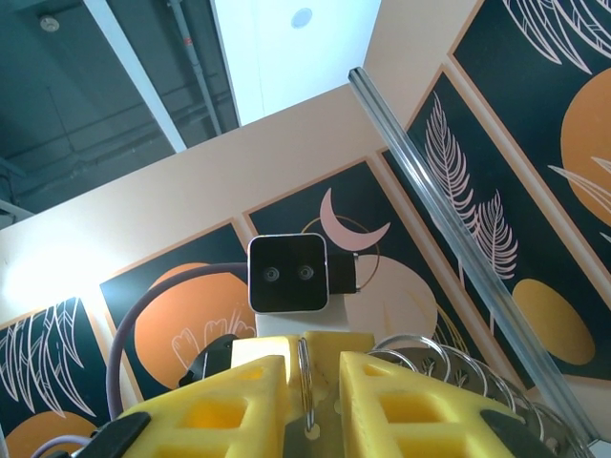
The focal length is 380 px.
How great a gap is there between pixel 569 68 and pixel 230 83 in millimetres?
2124

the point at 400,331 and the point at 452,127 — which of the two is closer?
the point at 452,127

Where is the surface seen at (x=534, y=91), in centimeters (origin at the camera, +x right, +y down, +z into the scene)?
(32.5, -20.2, 53.1)

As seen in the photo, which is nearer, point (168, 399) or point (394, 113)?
point (168, 399)

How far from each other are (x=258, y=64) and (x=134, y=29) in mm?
758

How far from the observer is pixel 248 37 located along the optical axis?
2.050 meters

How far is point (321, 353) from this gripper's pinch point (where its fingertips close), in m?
0.014

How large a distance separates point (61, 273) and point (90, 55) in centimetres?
219.2

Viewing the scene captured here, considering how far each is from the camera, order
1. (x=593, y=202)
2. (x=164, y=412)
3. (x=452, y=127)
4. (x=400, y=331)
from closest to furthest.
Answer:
(x=164, y=412) → (x=593, y=202) → (x=452, y=127) → (x=400, y=331)

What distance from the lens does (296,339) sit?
4.22 inches

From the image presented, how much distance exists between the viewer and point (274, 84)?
7.994ft

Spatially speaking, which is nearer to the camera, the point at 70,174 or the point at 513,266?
the point at 513,266

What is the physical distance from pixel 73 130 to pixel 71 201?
2.401 m

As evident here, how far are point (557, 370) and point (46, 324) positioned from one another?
1.045 metres

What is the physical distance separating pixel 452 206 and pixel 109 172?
106.33 inches

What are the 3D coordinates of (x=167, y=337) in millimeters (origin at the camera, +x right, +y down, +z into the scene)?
(-282, 214, 770)

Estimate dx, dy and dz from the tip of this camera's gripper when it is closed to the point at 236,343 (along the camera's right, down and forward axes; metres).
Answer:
(-0.025, 0.003, 0.033)

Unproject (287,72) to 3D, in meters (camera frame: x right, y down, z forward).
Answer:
(-0.111, -1.019, 2.393)

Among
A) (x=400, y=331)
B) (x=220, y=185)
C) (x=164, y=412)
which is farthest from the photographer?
(x=220, y=185)

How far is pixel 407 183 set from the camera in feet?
2.918

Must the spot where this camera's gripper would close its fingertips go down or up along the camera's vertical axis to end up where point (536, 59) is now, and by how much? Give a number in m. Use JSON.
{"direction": "up", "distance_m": 0.270}

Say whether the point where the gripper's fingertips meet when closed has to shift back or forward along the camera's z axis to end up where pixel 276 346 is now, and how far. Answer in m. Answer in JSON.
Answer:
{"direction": "forward", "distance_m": 0.018}

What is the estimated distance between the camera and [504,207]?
69.4 centimetres

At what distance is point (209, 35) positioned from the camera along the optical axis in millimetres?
2404

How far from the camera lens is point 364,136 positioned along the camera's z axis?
91.3 cm

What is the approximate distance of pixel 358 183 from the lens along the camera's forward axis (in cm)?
88.3

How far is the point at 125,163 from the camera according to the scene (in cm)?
283.2
